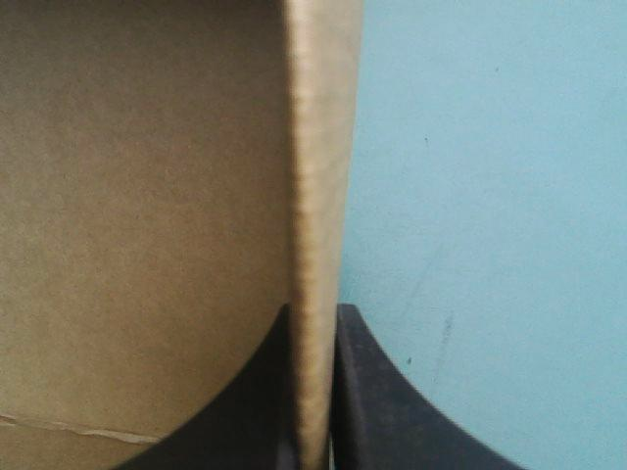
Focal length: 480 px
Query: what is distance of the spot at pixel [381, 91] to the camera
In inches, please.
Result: Its depth is about 16.0 inches.
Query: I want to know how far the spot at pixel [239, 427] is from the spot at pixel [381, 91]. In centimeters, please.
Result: I'd say 36.9 centimeters.
